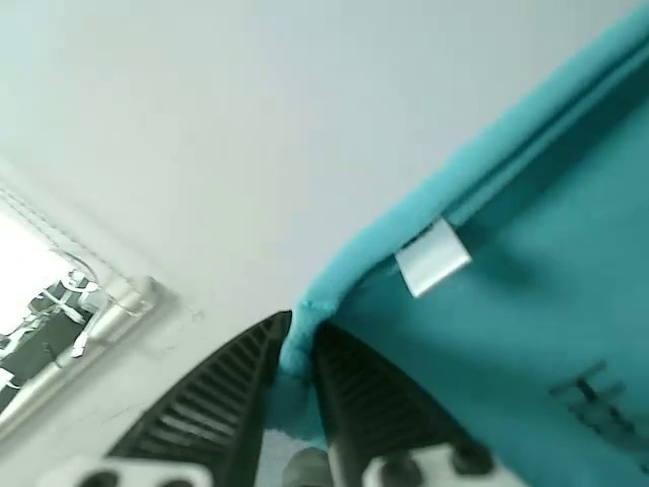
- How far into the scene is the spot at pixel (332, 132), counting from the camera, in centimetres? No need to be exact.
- 55 centimetres
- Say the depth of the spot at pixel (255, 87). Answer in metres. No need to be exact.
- 0.52 metres
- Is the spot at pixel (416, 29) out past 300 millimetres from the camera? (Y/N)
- Y
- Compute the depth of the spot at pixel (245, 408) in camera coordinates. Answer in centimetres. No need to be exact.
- 9 centimetres
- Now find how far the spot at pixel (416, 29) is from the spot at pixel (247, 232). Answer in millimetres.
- 313 millimetres
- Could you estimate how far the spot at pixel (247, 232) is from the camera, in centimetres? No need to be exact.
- 60 centimetres
